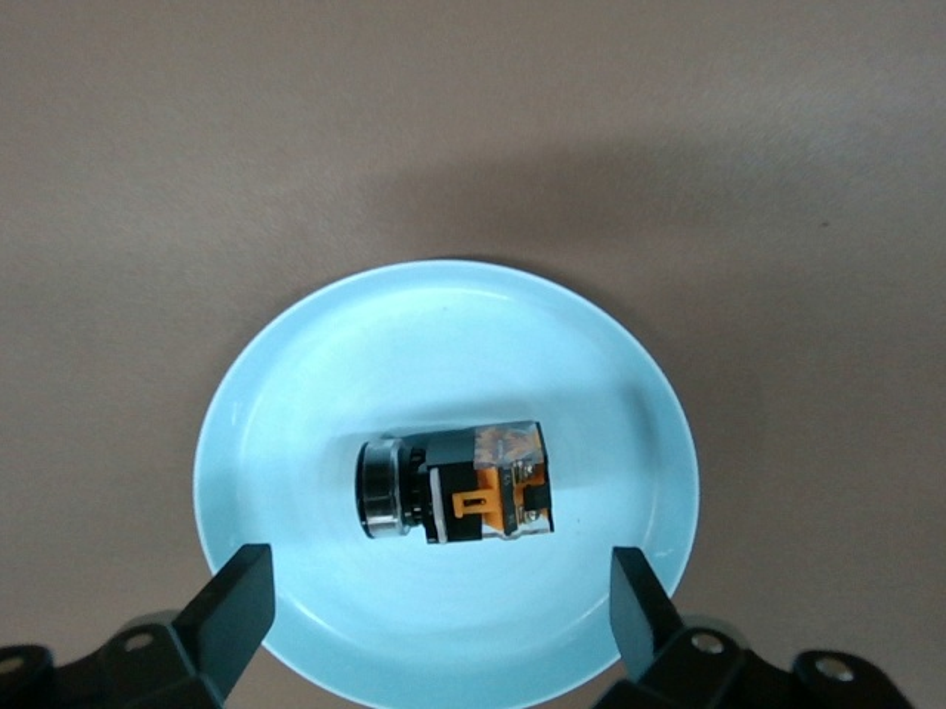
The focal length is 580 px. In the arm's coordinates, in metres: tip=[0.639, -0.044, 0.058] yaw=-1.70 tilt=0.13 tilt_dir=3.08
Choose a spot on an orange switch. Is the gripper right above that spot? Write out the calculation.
Orange switch: pixel (460, 483)
Spot straight below the gripper: (445, 530)
Error right in the image ~ 0.005 m
Error up in the image ~ 0.016 m
Image right, in the arm's axes = (cos(yaw), sin(yaw)) = (cos(-1.70), sin(-1.70)) = (-0.129, -0.992)
Image up, in the arm's axes = (-sin(yaw), cos(yaw)) = (0.992, -0.129)
Move = error right * image right + error up * image up = 0.005 * (-0.129, -0.992) + 0.016 * (0.992, -0.129) = (0.015, -0.007) m
Goal = tip + move = (0.639, -0.044) + (0.015, -0.007) = (0.654, -0.051) m
Distance to move = sqrt(0.015**2 + (-0.007)**2) = 0.017 m
Lined up (within 0.02 m)? 0.017 < 0.02, so yes
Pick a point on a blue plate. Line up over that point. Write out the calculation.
Blue plate: pixel (296, 384)
Spot straight below the gripper: (445, 530)
Error right in the image ~ -0.055 m
Error up in the image ~ 0.043 m
Image right, in the arm's axes = (cos(yaw), sin(yaw)) = (cos(-1.70), sin(-1.70)) = (-0.129, -0.992)
Image up, in the arm's axes = (-sin(yaw), cos(yaw)) = (0.992, -0.129)
Move = error right * image right + error up * image up = -0.055 * (-0.129, -0.992) + 0.043 * (0.992, -0.129) = (0.050, 0.049) m
Goal = tip + move = (0.639, -0.044) + (0.050, 0.049) = (0.689, 0.005) m
Distance to move = sqrt(0.050**2 + 0.049**2) = 0.070 m
Lined up already (within 0.02 m)? 0.070 >= 0.02, so no
